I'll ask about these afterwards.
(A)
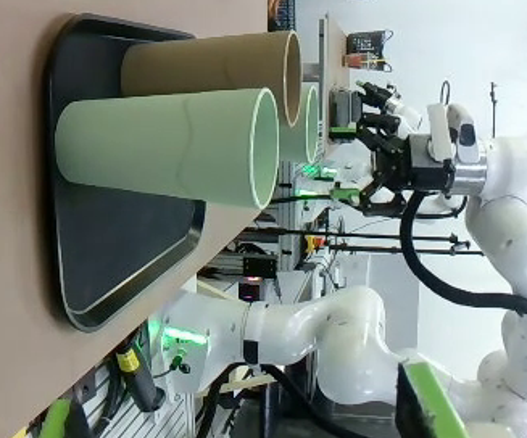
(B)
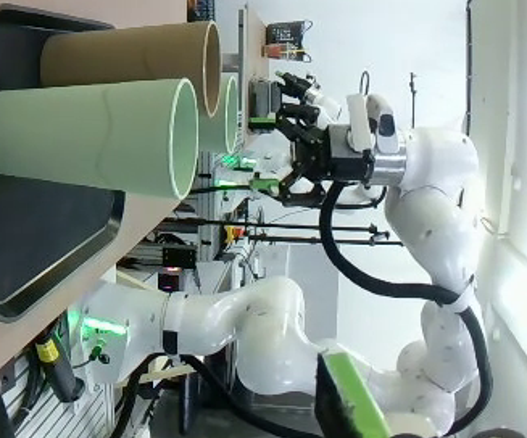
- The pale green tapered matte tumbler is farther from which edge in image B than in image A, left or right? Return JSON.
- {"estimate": "right"}
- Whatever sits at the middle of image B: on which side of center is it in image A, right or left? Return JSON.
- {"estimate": "right"}
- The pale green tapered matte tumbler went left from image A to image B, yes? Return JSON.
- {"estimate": "yes"}
